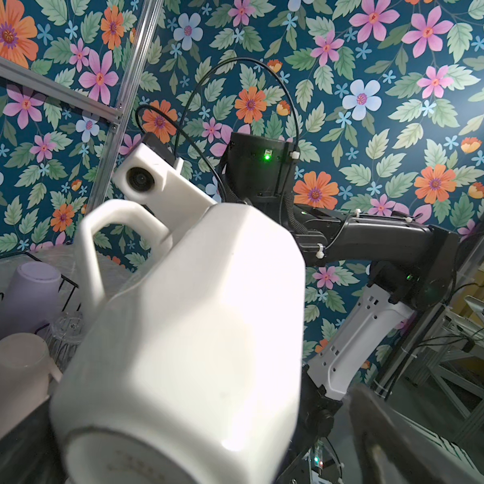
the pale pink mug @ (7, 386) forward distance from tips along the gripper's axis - 14.7 cm
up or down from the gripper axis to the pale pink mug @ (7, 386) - down
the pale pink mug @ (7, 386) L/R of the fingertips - left
